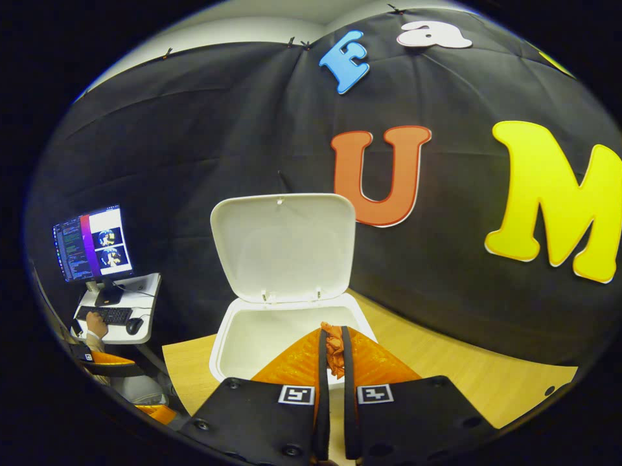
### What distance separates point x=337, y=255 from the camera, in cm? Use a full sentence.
In this image, the depth of point x=337, y=255 is roughly 30.7 cm.

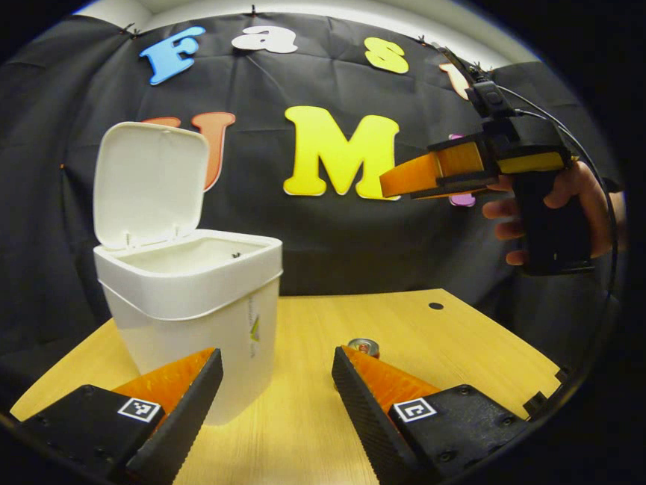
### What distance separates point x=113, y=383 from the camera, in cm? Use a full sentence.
In this image, the depth of point x=113, y=383 is roughly 22.0 cm.

